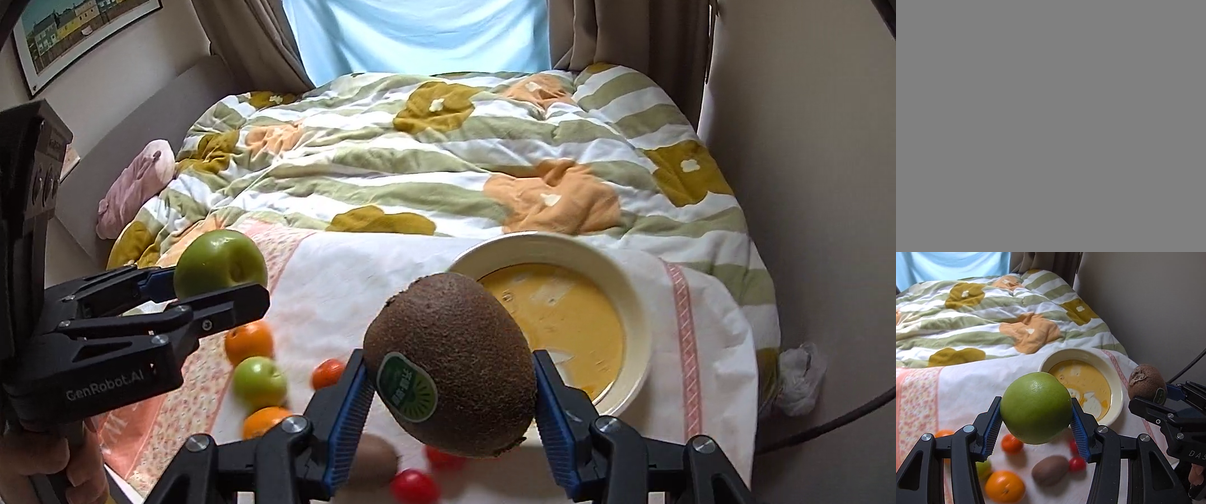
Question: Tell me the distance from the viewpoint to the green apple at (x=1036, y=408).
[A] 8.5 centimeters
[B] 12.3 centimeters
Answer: A

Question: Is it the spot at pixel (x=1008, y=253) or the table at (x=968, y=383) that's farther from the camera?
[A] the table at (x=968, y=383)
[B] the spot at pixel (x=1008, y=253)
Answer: B

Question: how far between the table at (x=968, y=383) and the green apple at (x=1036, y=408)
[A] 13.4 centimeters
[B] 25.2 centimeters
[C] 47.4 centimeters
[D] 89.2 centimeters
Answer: B

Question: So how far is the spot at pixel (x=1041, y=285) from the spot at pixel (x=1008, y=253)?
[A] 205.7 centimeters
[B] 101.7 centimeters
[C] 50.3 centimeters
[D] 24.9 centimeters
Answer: C

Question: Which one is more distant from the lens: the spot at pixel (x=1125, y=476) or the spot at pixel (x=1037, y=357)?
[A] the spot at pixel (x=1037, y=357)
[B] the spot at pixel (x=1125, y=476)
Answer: A

